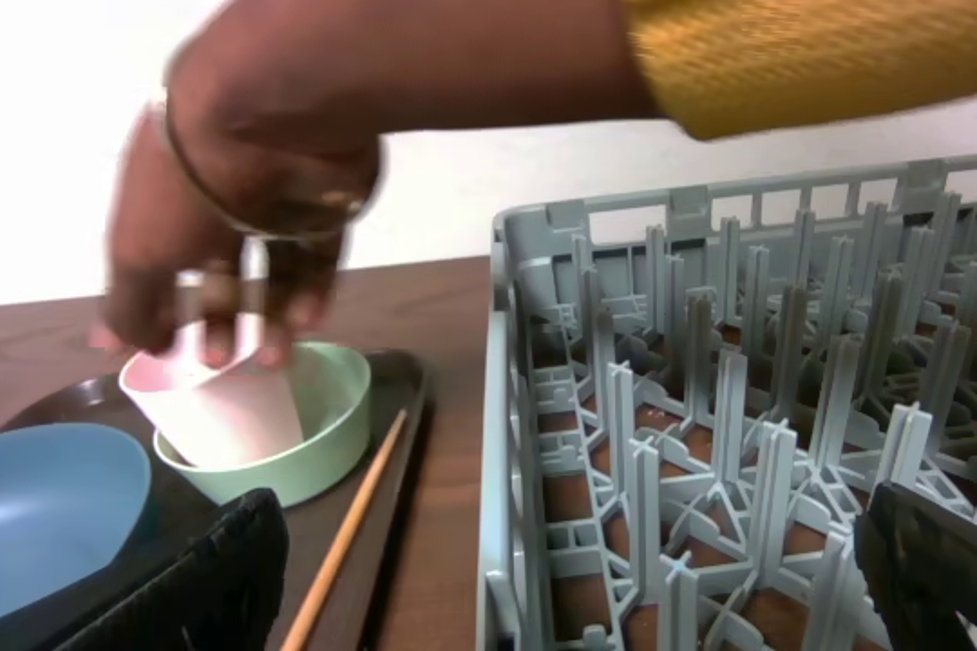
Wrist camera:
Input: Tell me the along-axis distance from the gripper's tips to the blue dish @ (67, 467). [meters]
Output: Around 0.200 meters to go.
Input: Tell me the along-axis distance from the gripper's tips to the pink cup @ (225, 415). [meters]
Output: Around 0.194 meters to go.
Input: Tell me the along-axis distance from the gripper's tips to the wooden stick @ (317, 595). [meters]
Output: Around 0.132 meters to go.
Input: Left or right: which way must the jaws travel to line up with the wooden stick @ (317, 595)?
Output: Left.
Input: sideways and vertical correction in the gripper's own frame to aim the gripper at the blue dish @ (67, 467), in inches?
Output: Move the gripper 11.4 inches to the left and 5.8 inches down.
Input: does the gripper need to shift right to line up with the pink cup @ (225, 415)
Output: No
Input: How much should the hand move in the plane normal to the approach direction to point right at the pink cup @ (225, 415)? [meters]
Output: To center the pink cup @ (225, 415) on the tool axis, the gripper moves 0.184 meters to the left and 0.106 meters down.
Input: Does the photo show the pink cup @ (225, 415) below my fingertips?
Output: No.
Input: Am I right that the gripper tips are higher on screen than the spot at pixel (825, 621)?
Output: Yes.
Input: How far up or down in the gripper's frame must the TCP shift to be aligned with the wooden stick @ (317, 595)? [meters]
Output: It's 0.169 meters down.
